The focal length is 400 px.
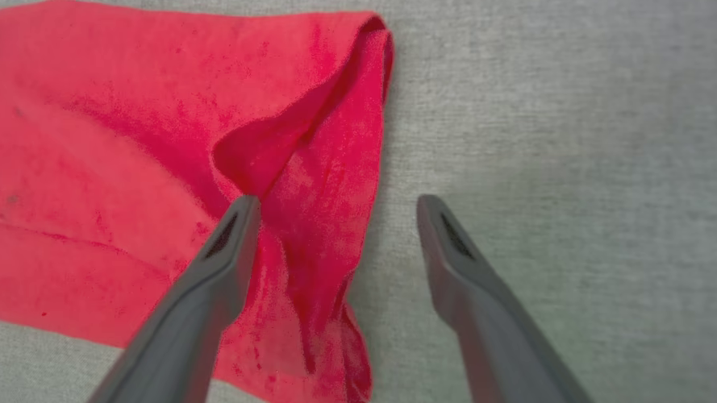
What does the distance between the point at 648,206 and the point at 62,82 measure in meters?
0.221

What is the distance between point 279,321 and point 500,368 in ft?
0.262

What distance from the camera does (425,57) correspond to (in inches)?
5.28

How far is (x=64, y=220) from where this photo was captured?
15.7 centimetres

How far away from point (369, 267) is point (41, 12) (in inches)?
6.97

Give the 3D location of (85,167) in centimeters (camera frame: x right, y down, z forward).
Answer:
(-11.4, -1.4, 15.5)

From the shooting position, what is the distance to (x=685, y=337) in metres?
0.118

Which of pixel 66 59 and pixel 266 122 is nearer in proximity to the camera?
pixel 266 122

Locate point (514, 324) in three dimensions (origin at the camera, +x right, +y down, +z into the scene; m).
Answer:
(0.028, 0.022, 0.073)

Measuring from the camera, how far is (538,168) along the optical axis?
127 millimetres

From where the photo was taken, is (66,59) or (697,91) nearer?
(697,91)

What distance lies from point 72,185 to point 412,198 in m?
0.141

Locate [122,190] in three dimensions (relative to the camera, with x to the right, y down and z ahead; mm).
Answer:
(-93, -4, 148)

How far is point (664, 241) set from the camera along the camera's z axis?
0.393ft

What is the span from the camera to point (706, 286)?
117 millimetres

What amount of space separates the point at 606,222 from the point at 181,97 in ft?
0.491

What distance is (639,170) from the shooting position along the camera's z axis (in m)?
0.121

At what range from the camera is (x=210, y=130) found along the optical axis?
0.139 m

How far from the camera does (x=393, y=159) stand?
0.136 m

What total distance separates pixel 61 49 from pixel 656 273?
23.2cm
